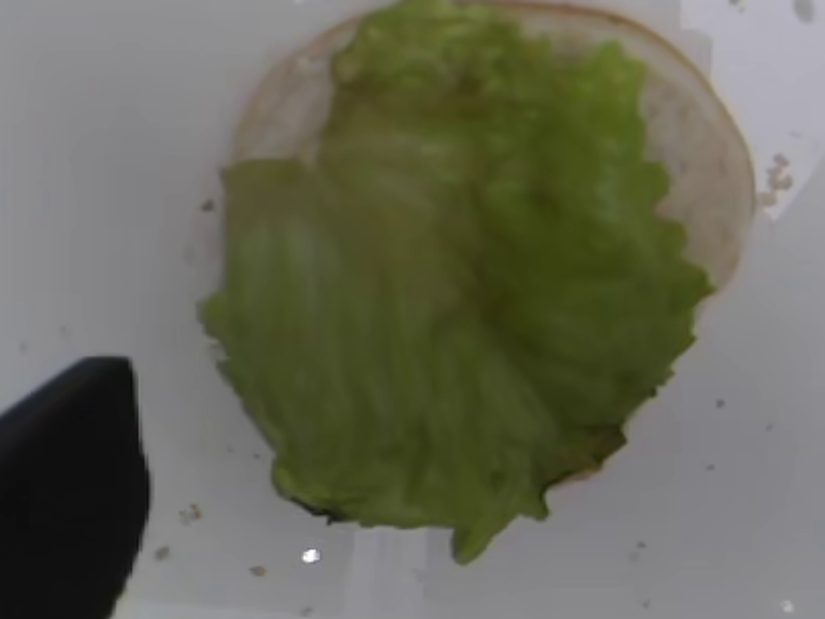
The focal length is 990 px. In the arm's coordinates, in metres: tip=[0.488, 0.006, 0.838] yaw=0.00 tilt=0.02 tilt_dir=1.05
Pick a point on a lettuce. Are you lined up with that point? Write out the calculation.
Lettuce: at (449, 314)
Going straight down, the gripper lands at: (487, 287)
Offset right in the picture: about -0.006 m
Offset up in the picture: about -0.005 m
Picture right, in the arm's axes = (cos(yaw), sin(yaw)) = (cos(0.00), sin(0.00)) = (1.000, 0.000)
Picture up, in the arm's axes = (-sin(yaw), cos(yaw)) = (0.000, 1.000)
Move = offset right * picture right + offset up * picture up = -0.006 * (1.000, 0.000) + (-0.005) * (0.000, 1.000) = (-0.006, -0.005) m
Target = tip + move = (0.488, 0.006) + (-0.006, -0.005) = (0.482, 0.001) m
Length of the move = sqrt((-0.006)^2 + (-0.005)^2) = 0.008 m
Lined up (within 0.02 m)? 0.008 < 0.02, so yes
